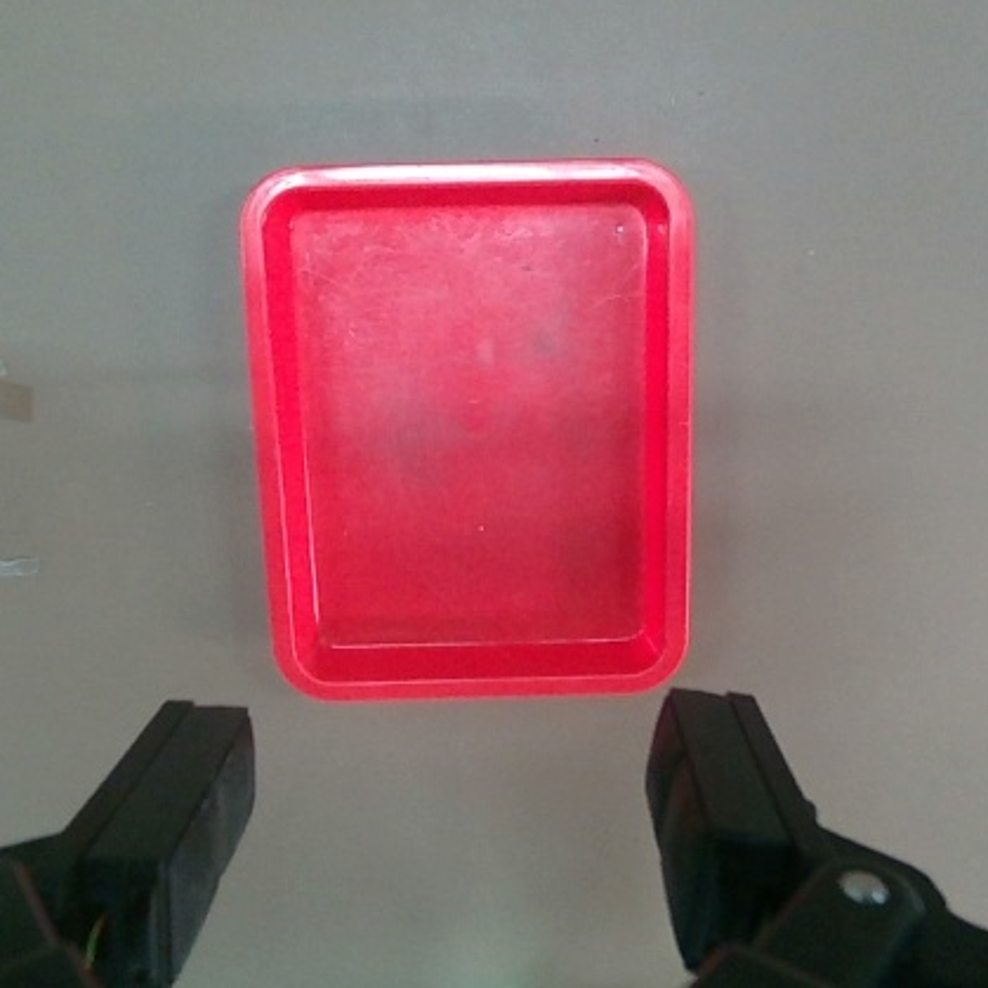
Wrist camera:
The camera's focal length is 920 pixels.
Would you mind estimating how wide the red tray at (472, 328) is?
A) 0.126 metres
B) 0.262 metres
Answer:
B
